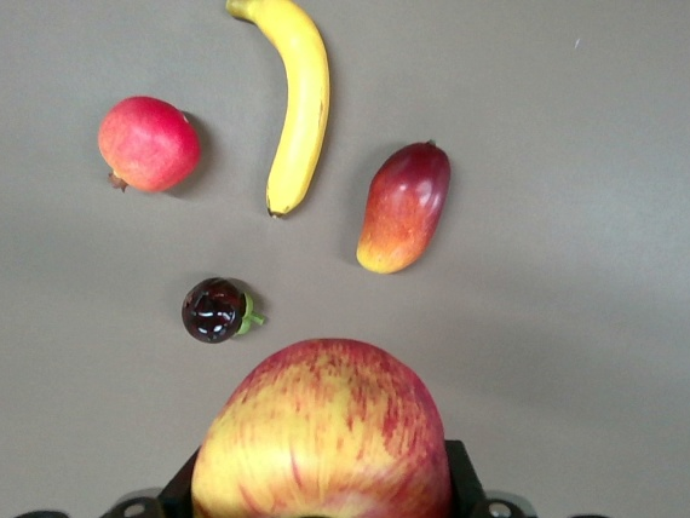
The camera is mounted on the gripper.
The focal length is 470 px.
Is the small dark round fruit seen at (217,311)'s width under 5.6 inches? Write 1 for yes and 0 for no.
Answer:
1
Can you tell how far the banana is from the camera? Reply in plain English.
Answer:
15.3 inches from the camera.
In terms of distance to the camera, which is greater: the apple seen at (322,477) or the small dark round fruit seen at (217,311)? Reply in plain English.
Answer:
I think the small dark round fruit.
